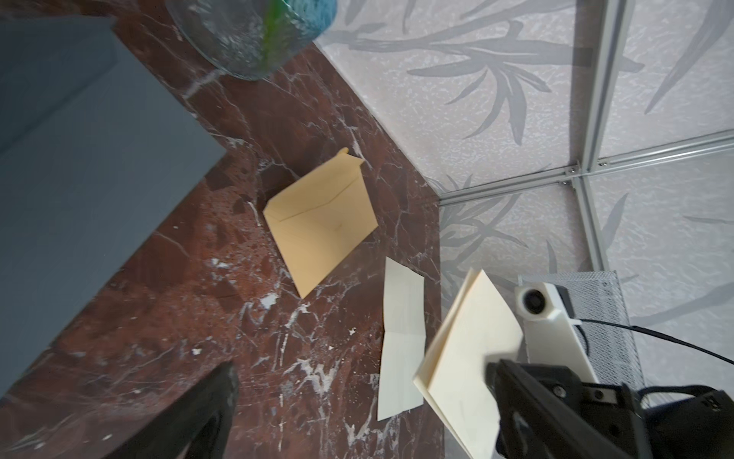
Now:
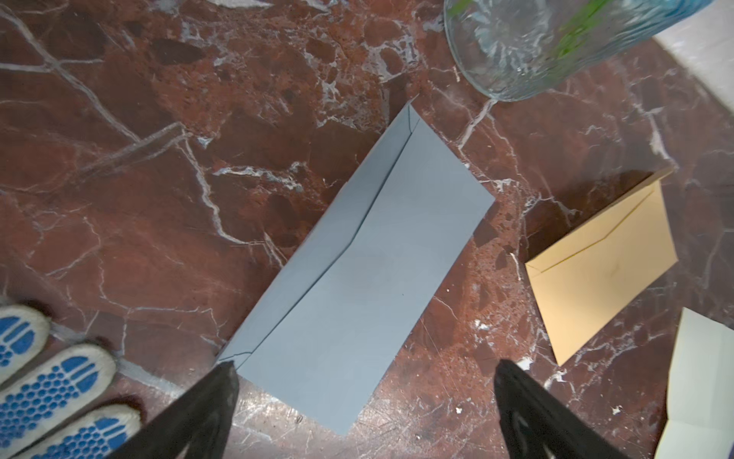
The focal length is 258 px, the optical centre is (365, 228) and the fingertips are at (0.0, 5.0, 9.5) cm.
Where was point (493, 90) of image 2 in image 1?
[218, 60]
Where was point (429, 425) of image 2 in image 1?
[154, 374]
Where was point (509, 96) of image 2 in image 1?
[234, 71]
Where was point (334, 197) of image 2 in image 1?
out of view
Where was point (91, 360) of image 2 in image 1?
out of view
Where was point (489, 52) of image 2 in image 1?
[210, 28]
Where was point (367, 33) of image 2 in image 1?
out of view
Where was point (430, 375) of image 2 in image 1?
[154, 316]
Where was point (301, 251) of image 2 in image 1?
out of view
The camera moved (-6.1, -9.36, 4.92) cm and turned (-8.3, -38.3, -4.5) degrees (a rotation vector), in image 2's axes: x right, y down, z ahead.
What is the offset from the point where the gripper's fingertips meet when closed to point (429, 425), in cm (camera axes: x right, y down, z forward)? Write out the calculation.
In image 1: (154, 374)
Lens distortion: small
Without the rotation = (154, 374) rotated by (8.3, 38.3, 4.5) degrees = (359, 295)
Disparity in y = 295 - 425 = -130 px
Pixels from centre = 295 - 228 = 67 px
Depth = (focal length · move down - pixels from centre · move ahead) / disparity = (258 · (-9.36) - 67 · 4.92) / (-130) = (-2414.88 - 329.64) / (-130) = -2744.52 / (-130) = 21.1 cm
Right of the camera ≈ 5.2 cm
Down from the camera ≈ 15.2 cm
From the fingertips = (right, down, depth) - fingertips = (5.2, 15.2, 21.1) - (0.0, 5.0, 9.5) = (5.2, 10.2, 11.6) cm
Is that point where the fingertips would close? no
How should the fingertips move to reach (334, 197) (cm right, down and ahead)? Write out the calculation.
In image 1: out of view, so can't triangulate
Depth ≈ 18.8 cm
Right of the camera ≈ -2.2 cm
Down from the camera ≈ -2.1 cm
From the fingertips = (right, down, depth) - fingertips = (-2.2, -2.1, 18.8) - (0.0, 5.0, 9.5) = (-2.2, -7.1, 9.3) cm
Is that point where the fingertips would close? no
